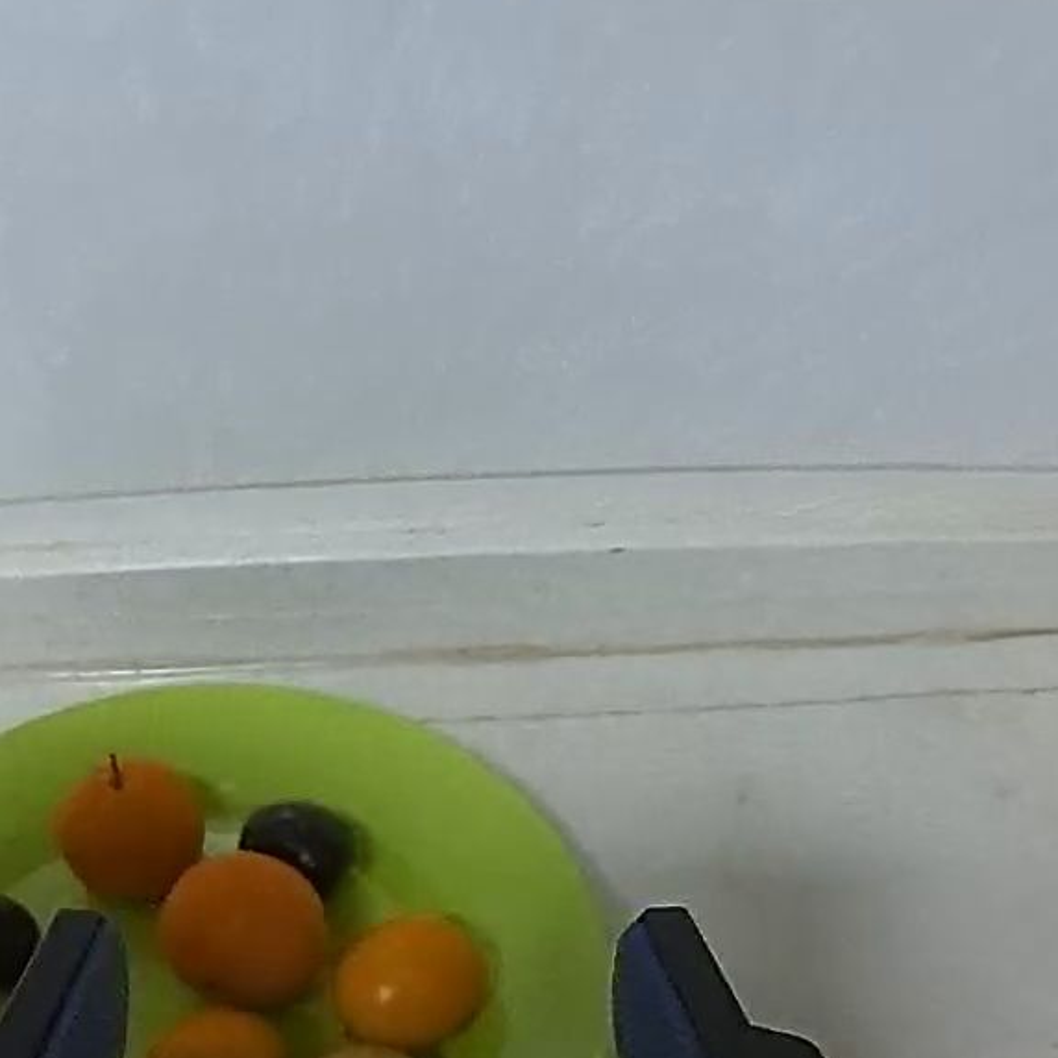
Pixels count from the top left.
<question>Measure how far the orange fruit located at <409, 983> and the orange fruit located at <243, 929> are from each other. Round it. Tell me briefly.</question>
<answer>approx 4cm</answer>
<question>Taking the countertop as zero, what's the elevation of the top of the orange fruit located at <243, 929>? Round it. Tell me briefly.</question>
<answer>It reaches 4cm.</answer>
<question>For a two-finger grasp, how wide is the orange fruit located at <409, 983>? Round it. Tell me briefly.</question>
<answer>About 3cm, judging by the image.</answer>
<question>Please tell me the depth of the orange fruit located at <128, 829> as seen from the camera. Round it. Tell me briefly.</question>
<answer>Around 29cm.</answer>
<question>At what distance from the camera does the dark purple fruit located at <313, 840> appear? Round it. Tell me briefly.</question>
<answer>That's 29cm.</answer>
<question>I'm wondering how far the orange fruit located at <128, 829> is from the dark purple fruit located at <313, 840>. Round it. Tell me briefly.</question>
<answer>Somewhere around 5cm.</answer>
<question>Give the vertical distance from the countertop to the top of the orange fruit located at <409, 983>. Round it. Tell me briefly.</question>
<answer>It reaches 3cm.</answer>
